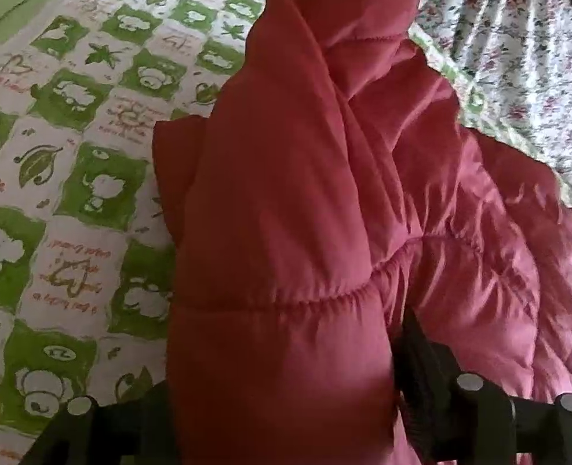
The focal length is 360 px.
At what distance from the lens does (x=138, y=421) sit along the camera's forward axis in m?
0.072

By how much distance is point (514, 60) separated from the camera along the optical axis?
1.515ft

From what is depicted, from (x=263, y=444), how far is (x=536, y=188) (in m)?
0.267

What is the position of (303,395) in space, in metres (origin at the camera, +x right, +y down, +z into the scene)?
(0.003, 0.036, 0.072)

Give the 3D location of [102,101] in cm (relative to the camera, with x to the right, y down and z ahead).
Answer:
(-10.8, -7.4, 17.8)

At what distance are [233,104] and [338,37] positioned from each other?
0.182 feet

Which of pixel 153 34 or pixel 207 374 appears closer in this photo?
pixel 207 374

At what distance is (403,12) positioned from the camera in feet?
0.420

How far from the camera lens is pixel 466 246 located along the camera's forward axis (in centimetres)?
15.4

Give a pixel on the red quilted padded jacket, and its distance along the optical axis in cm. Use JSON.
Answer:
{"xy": [319, 203], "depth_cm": 8.8}

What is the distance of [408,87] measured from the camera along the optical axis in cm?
15.3

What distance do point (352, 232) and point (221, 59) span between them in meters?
0.226

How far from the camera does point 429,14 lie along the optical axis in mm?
419

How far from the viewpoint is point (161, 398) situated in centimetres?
7.5

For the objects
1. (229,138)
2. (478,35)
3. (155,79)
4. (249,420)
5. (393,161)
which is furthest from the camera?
(478,35)

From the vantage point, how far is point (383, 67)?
0.446ft

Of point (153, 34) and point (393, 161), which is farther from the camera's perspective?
point (153, 34)

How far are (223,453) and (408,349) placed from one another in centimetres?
5.7
